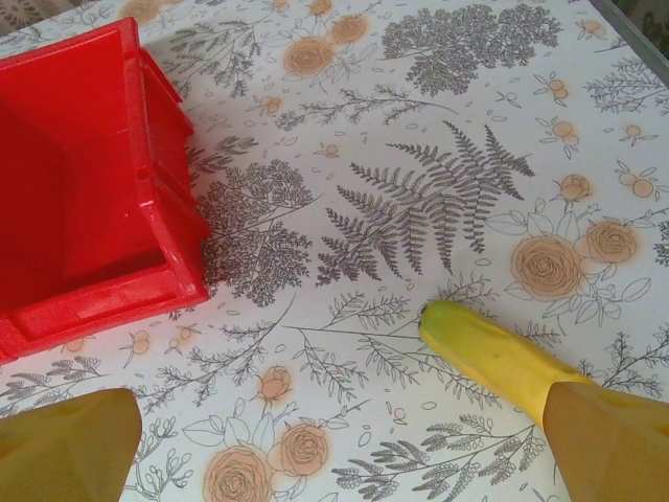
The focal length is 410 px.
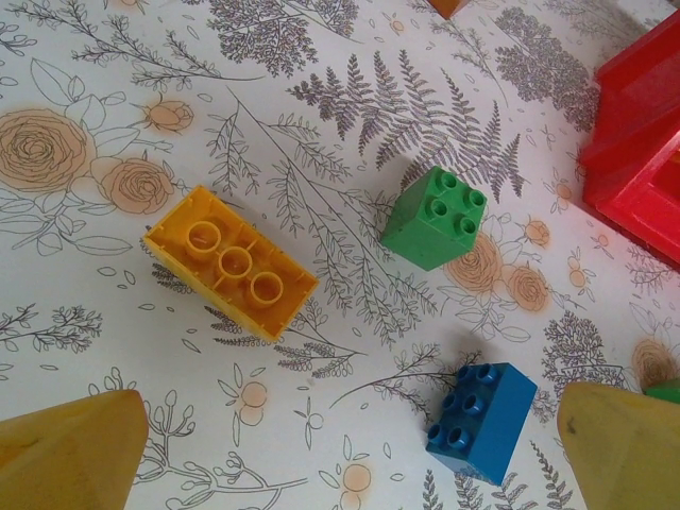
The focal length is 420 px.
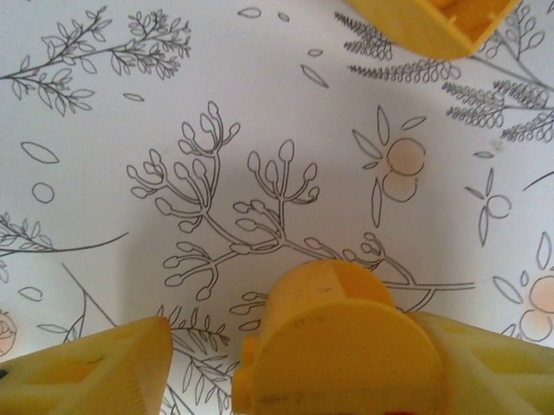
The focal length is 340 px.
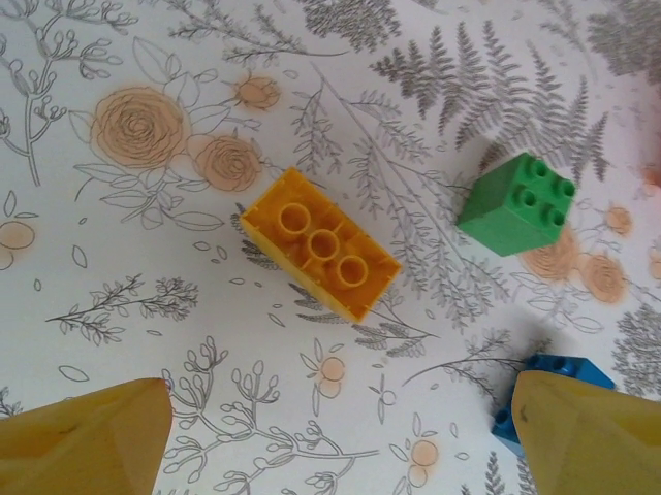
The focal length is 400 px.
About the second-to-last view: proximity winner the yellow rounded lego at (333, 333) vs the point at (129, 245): The yellow rounded lego at (333, 333)
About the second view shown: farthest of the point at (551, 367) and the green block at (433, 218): The point at (551, 367)
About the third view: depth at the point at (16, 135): 95 millimetres
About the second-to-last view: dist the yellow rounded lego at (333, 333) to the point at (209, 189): 51 millimetres
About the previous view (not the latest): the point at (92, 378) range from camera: 62 millimetres
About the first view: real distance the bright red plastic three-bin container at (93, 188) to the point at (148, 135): 116 millimetres
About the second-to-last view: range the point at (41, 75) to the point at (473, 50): 109 millimetres
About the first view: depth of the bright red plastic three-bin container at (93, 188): 308 millimetres
